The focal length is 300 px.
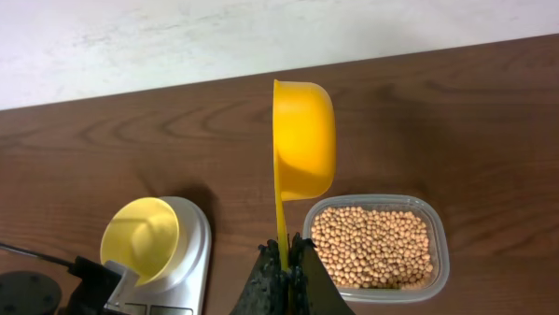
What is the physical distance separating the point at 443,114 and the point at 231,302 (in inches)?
16.92

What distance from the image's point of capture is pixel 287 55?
0.56 m

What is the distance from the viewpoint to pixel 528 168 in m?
0.41

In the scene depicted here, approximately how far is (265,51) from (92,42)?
0.32m

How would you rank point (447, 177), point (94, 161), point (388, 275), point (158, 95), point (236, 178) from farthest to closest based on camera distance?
point (158, 95) → point (94, 161) → point (236, 178) → point (447, 177) → point (388, 275)

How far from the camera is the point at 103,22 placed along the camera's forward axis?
1.675 feet

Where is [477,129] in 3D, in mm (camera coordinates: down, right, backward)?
(-42, 299, -456)

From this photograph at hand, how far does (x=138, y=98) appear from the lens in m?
0.66

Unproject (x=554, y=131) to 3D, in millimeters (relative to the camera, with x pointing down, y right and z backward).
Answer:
(-37, 393, -429)

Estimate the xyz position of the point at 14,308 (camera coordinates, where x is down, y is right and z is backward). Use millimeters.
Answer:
(121, -211, -238)

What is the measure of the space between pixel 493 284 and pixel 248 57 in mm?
510

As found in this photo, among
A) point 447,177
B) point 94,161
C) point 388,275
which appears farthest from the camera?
point 94,161

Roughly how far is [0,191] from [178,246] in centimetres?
50.6

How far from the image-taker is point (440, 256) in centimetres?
33.2

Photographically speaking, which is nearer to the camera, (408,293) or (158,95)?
(408,293)

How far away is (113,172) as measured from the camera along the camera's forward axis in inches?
22.83

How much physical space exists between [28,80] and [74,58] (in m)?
0.16

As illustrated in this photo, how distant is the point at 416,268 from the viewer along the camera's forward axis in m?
0.35

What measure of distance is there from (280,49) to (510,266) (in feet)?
1.54

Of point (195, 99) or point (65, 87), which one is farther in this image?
point (65, 87)

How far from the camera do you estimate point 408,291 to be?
0.32 metres

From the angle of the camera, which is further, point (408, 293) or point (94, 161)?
point (94, 161)

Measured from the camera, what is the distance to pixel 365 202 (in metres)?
0.38
